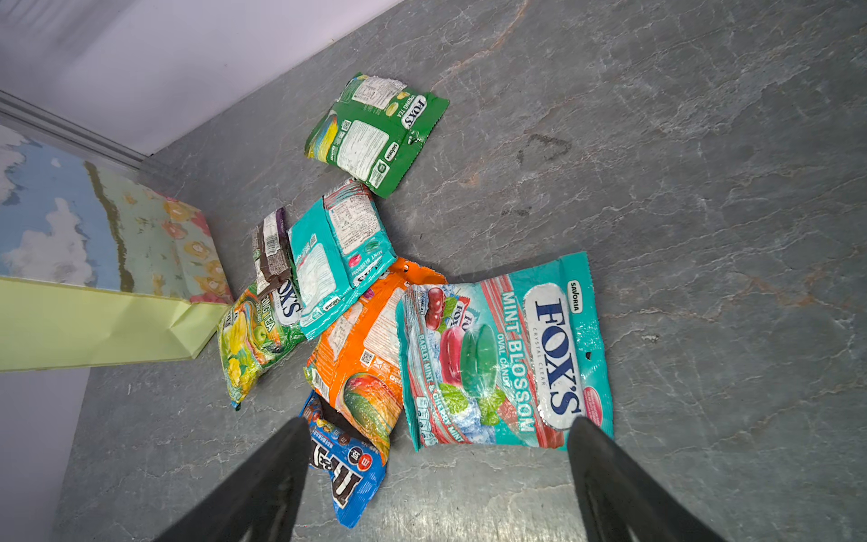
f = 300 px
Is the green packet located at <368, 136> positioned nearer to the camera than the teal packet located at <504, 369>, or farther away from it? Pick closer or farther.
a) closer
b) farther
b) farther
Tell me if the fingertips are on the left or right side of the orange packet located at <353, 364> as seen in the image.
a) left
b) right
b) right
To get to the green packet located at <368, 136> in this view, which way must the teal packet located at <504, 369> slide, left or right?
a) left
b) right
a) left
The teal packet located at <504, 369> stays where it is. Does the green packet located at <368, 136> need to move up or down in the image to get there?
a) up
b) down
b) down
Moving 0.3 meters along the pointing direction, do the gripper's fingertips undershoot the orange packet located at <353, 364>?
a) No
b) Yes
a) No
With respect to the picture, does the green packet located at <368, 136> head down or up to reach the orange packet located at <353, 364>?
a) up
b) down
b) down
